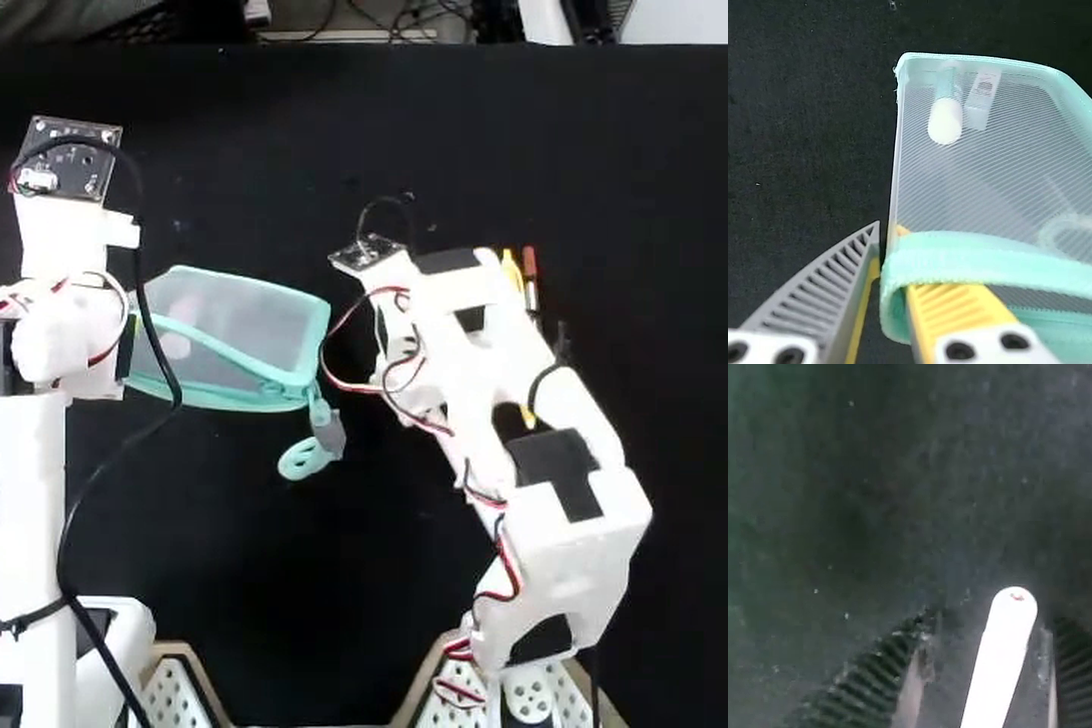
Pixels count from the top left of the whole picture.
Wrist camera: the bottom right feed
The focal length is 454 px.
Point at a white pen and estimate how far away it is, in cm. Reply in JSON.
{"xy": [995, 675], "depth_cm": 13.9}
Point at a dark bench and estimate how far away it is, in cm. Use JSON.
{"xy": [1062, 448], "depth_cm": 9.6}
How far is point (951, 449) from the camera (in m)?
0.098
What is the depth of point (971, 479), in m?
0.102
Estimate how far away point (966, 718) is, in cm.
15.4
